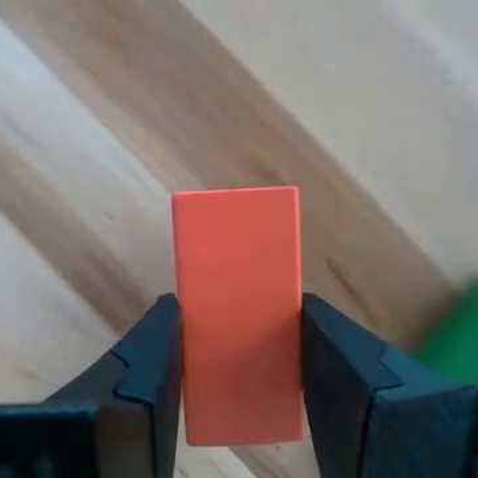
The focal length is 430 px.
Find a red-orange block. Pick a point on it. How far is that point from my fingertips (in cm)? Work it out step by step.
Where the fingertips would meet: pixel (236, 312), depth ≈ 10.9 cm
Red-orange block: pixel (235, 312), depth ≈ 10.4 cm
Ahead = object depth − fingertip depth = 10.4 − 10.9 = -0.5 cm
Right of the fingertips ≈ -0.1 cm
Down from the fingertips ≈ -0.1 cm
Straight-line distance = √(ahead² + right² + down²) = √((-0.5)² + (-0.1)² + (-0.1)²) = 0.5 cm
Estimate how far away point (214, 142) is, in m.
0.138
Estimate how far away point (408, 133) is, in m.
0.135
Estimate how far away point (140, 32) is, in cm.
13.7
